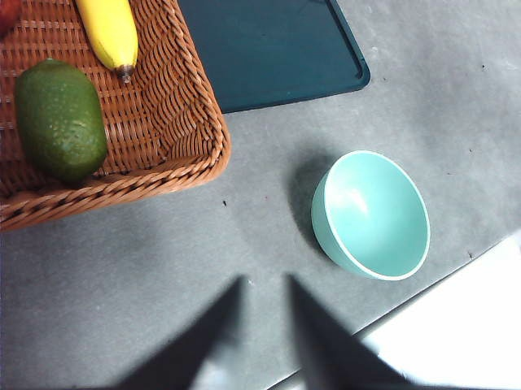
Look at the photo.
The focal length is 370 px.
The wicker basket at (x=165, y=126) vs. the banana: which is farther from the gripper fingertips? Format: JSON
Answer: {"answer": "banana"}
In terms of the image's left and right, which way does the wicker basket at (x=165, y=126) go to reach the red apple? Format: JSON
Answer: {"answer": "left"}
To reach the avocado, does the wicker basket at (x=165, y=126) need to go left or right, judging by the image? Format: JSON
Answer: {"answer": "left"}
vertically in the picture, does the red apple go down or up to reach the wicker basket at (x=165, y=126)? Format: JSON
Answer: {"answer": "down"}
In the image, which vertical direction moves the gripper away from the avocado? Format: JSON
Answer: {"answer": "down"}
